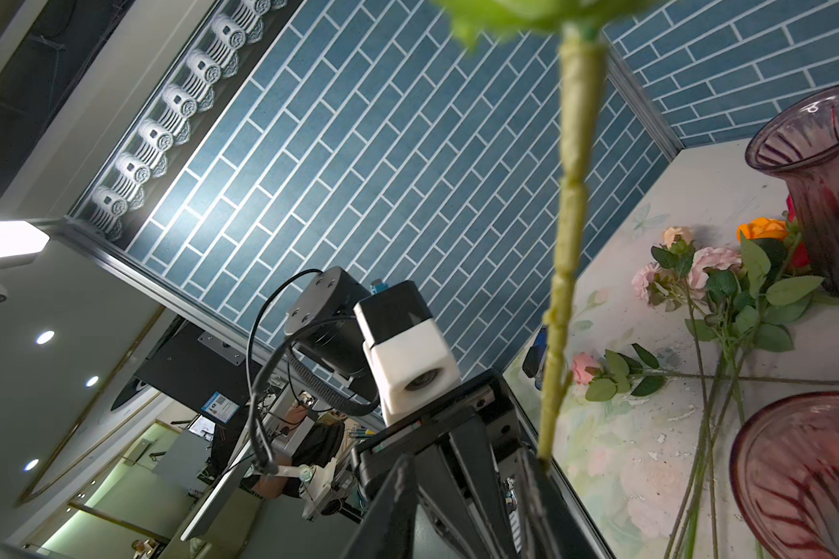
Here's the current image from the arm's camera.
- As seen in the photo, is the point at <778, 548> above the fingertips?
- no
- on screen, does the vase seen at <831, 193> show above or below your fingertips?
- above
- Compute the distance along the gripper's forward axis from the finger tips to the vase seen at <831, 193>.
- approx. 253 mm
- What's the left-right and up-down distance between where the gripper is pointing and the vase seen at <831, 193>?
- 362 mm to the right / 20 mm up
